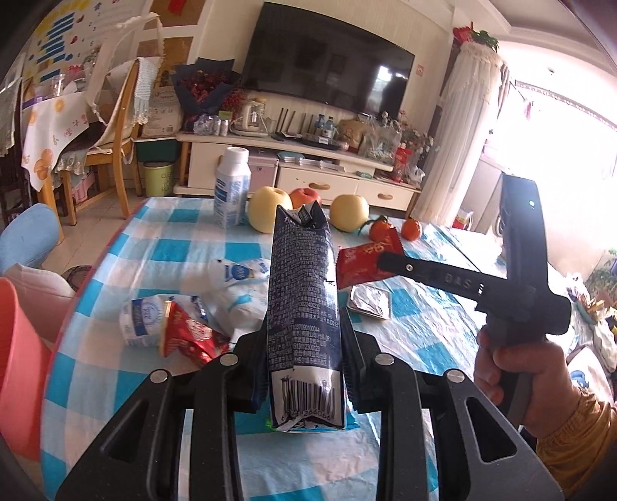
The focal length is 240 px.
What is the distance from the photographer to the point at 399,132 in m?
1.445

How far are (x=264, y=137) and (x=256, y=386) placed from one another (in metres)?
1.528

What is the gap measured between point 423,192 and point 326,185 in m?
0.873

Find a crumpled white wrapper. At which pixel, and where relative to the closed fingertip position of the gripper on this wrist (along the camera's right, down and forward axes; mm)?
(143,320), offset (-162, 29, 52)

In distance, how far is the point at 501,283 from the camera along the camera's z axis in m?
0.108

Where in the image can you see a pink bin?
(19,366)

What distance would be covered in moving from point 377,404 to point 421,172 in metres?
1.857

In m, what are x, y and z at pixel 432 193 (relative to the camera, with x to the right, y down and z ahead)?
(0.999, -0.502, 1.710)

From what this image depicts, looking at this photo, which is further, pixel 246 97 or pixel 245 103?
pixel 246 97

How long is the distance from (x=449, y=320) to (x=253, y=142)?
4.330ft

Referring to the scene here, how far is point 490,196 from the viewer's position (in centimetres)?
187.6

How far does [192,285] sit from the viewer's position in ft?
0.884

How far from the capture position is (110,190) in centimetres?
125.5

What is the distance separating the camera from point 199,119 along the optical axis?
1070 mm

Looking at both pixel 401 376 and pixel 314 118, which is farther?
pixel 314 118

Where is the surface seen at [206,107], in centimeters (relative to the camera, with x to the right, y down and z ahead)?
(-61.4, -87.0, 110.5)

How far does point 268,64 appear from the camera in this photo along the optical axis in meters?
1.157

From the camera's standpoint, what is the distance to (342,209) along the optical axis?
1.519 ft

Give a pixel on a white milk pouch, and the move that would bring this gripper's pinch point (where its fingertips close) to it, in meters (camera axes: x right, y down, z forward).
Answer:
[231, 281], offset (-0.089, -0.004, 0.129)

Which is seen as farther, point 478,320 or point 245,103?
point 245,103
